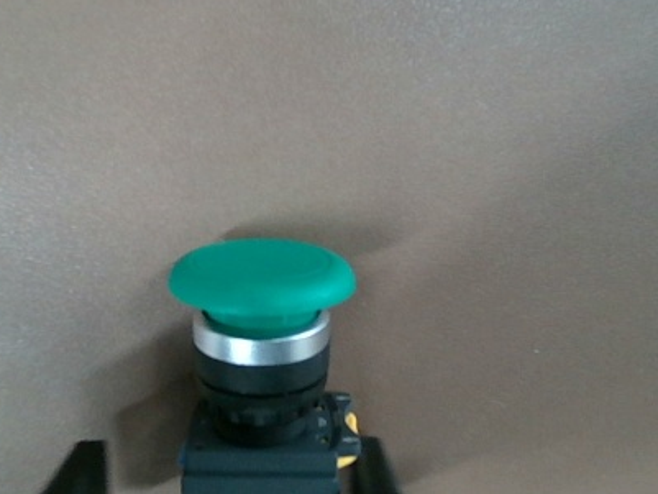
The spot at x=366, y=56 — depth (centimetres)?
14.2 cm.
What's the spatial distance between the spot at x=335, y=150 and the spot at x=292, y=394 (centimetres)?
My estimate is 5.5 cm.
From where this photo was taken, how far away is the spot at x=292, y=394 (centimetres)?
The camera is 12.9 cm from the spot at x=292, y=394.
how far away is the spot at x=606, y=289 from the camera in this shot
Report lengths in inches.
Around 6.2 in.
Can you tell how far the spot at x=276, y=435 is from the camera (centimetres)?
13.1 cm, roughly.
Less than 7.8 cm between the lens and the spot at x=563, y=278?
no
